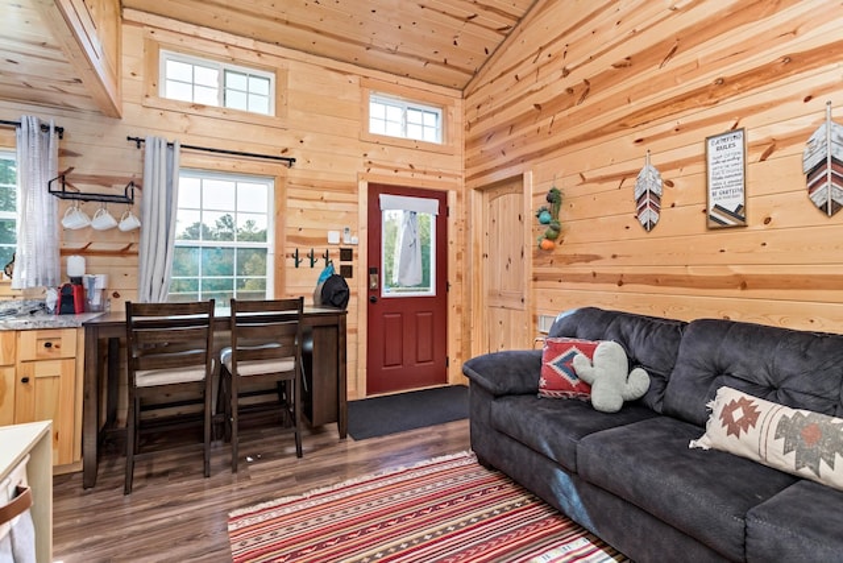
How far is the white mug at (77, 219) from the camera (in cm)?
296.9
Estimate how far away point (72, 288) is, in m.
2.85
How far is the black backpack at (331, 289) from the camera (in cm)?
355.7
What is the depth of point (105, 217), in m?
3.04
